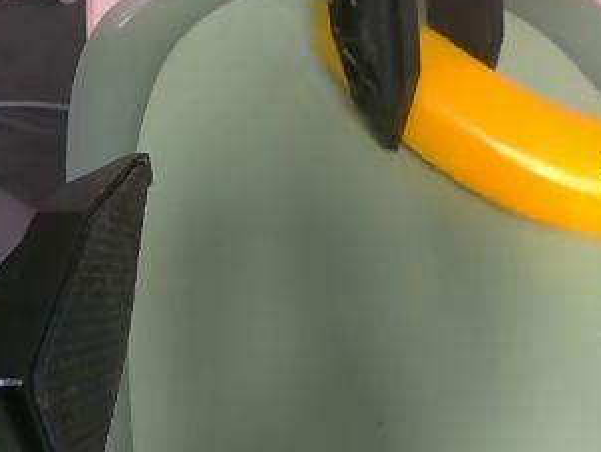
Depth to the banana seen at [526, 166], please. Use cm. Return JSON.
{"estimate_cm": 24.0}
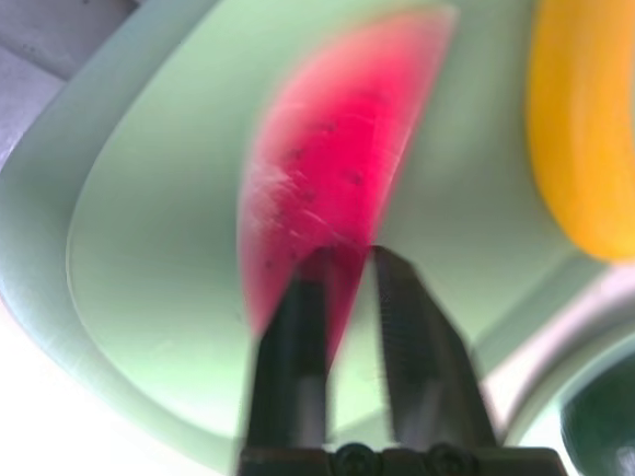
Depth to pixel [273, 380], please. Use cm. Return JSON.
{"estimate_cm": 8.7}
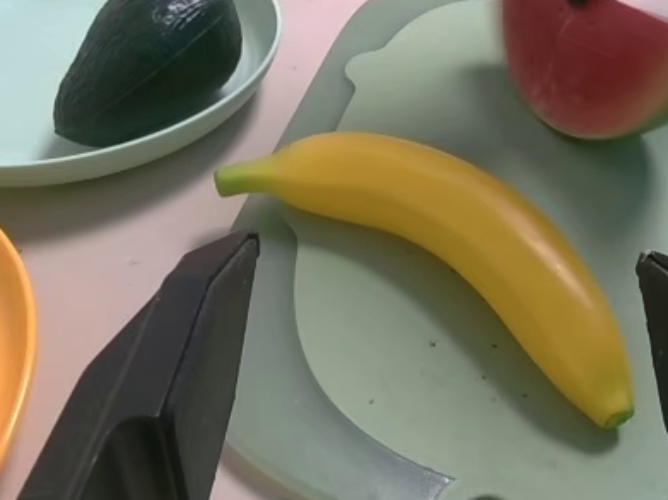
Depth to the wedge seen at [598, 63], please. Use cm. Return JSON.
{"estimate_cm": 26.4}
